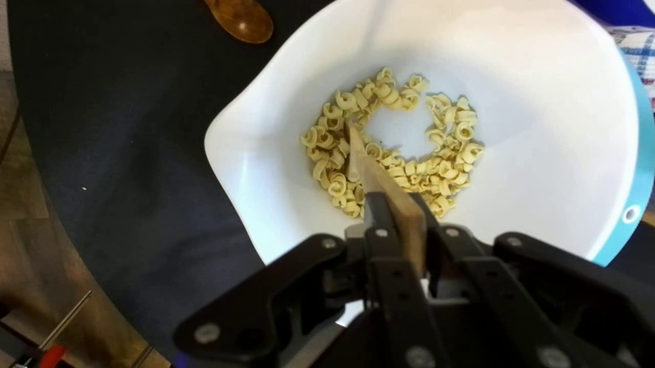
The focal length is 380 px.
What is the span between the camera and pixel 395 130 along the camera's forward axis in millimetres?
408

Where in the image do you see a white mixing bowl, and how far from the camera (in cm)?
(552,138), 32.7 cm

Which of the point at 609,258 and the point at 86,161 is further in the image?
the point at 86,161

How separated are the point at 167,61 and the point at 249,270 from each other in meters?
0.262

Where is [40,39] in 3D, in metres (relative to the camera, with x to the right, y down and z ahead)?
(-0.295, -0.149, 0.384)

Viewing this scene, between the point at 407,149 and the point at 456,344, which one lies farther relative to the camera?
the point at 407,149

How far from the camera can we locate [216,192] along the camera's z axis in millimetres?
441

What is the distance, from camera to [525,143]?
355 millimetres

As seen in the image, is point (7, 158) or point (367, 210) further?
point (7, 158)

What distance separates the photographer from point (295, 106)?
1.013 feet

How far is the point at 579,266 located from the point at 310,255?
3.09 inches

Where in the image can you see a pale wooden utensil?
(376,177)

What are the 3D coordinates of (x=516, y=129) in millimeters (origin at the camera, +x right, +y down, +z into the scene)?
(179, -53, 360)

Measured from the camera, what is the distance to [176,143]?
422mm

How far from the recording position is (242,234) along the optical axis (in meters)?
0.459

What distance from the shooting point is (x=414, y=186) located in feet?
1.359

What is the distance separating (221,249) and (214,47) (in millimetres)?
235

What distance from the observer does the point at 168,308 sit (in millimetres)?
488
